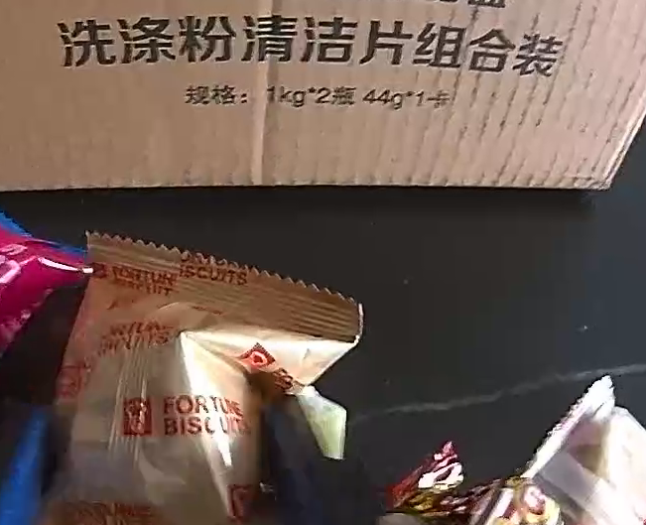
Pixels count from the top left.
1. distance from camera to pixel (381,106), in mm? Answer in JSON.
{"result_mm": 165}
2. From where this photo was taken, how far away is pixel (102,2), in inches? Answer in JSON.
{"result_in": 5.0}
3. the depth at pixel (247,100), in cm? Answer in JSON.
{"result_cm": 15.8}
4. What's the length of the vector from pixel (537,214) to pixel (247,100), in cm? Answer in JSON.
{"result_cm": 10.7}
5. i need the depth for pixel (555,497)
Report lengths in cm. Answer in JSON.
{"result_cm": 13.0}
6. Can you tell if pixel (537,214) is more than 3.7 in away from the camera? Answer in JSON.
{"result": true}
